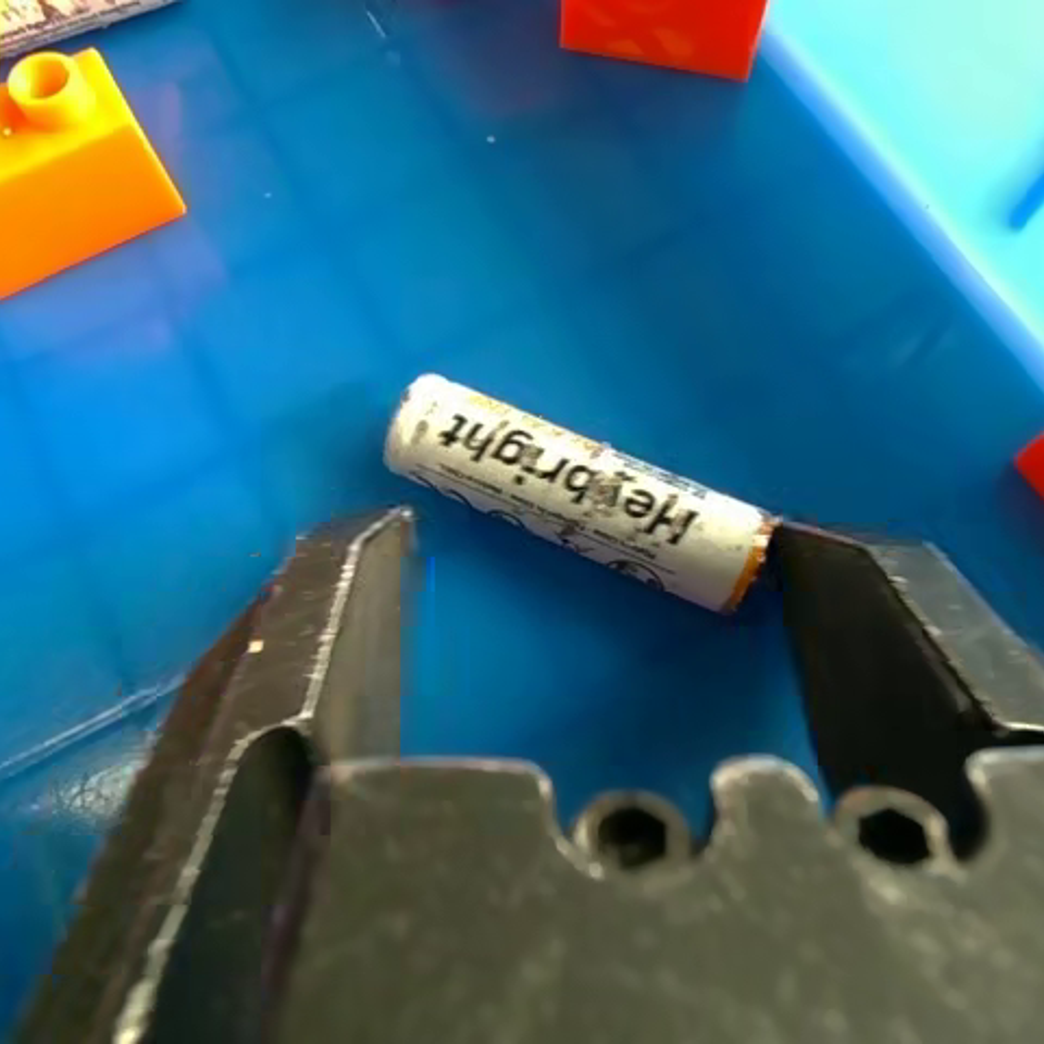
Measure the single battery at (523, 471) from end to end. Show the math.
True span ≈ 4.9 cm
Opposite edges: (392, 417), (757, 569)
Span in the image = sqrt((757 - 392)^2 + (569 - 417)^2) = 395 px
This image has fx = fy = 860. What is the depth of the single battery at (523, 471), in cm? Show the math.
Distance from the camera = focal length * true span / span in the image = 860 * 4.9 / 395 = 10.7 cm
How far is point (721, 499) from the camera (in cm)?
10.5
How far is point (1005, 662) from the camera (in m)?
0.068
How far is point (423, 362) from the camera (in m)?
0.124
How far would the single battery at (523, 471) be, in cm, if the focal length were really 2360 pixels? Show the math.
Distance from the camera = focal length * true span / span in the image = 2360 * 4.9 / 395 = 29.3 cm
